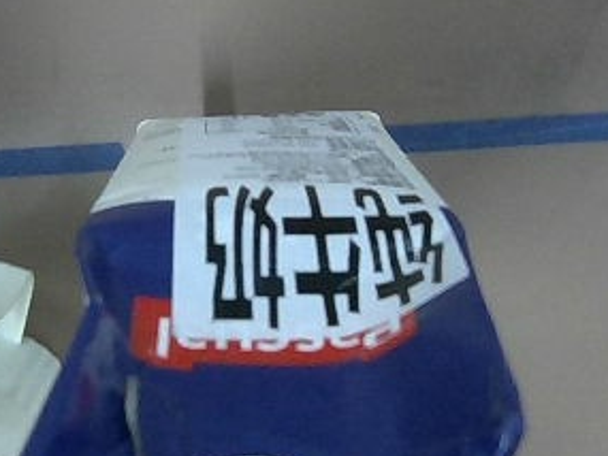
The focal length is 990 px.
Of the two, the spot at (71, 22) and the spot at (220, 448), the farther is the spot at (71, 22).
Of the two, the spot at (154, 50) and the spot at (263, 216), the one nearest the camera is the spot at (263, 216).
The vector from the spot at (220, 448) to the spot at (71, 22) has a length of 22.5 centimeters.
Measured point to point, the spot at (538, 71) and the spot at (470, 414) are 22.1 centimeters apart.
